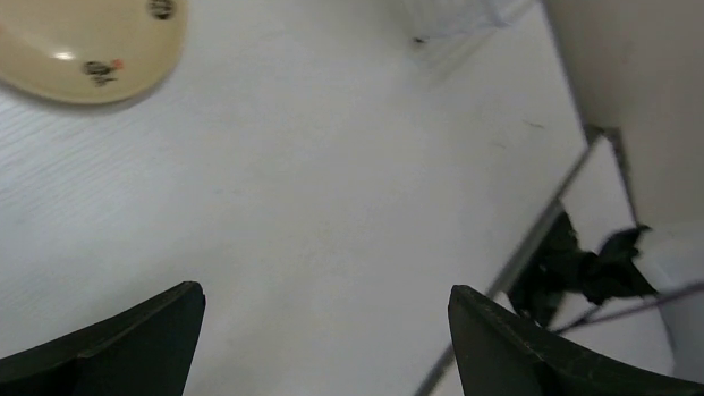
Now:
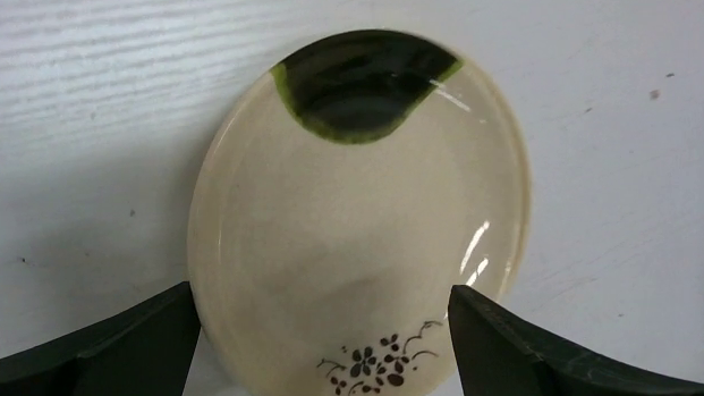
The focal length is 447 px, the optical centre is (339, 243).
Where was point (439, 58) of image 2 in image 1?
out of view
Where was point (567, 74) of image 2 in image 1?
out of view
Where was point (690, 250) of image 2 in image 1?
[359, 7]
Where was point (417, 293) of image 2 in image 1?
[128, 42]
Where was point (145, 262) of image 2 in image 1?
out of view
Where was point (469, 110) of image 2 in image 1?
out of view
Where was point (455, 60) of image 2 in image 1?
out of view
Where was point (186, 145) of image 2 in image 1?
out of view
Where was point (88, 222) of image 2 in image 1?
out of view
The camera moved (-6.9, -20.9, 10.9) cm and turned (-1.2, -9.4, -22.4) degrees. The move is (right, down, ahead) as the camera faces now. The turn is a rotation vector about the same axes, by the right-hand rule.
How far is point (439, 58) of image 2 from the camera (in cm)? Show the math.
Same point in image 1: out of view, so can't triangulate
Estimated depth ≈ 17.3 cm
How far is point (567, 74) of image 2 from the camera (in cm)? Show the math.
Same point in image 1: out of view, so can't triangulate
Estimated depth ≈ 22.5 cm
